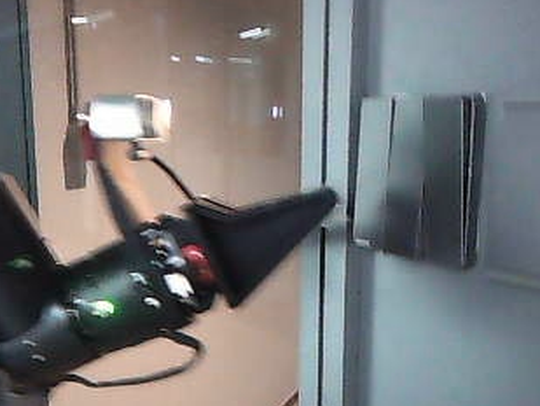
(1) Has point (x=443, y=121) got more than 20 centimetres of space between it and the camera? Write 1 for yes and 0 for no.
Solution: 1
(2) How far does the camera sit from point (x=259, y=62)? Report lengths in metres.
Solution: 2.478 metres.
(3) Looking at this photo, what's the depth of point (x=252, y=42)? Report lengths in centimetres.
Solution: 245.0 centimetres.
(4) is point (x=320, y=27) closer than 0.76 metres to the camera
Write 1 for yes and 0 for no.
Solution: 1
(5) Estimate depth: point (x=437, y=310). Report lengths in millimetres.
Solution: 450 millimetres.
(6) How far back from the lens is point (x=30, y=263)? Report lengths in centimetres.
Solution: 43.5 centimetres.
